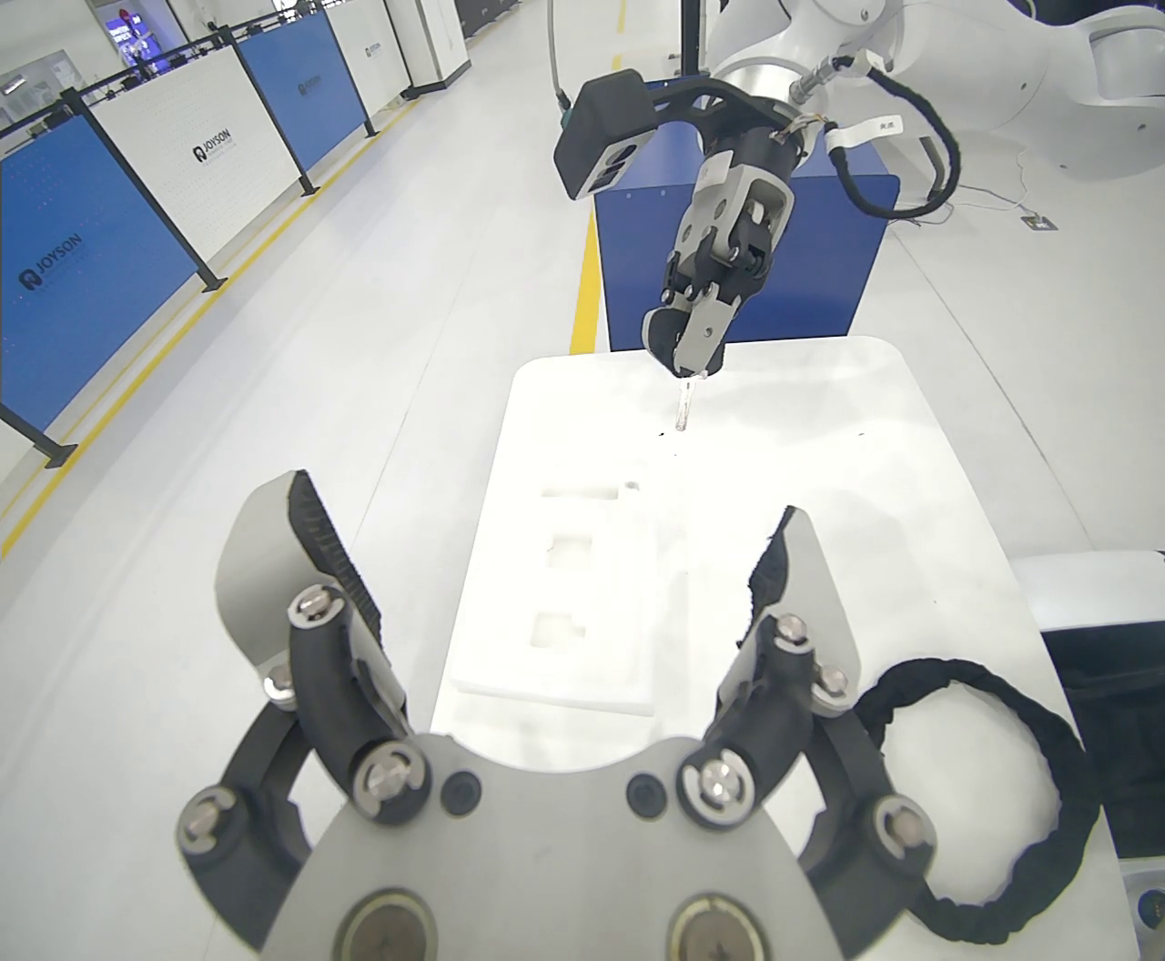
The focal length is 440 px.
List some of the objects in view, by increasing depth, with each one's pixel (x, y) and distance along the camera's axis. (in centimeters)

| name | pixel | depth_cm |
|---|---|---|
| blue barrier panel | [825, 257] | 62.0 |
| white barrier panel | [198, 135] | 265.7 |
| blue barrier panel | [298, 66] | 339.9 |
| white barrier panel | [363, 30] | 406.2 |

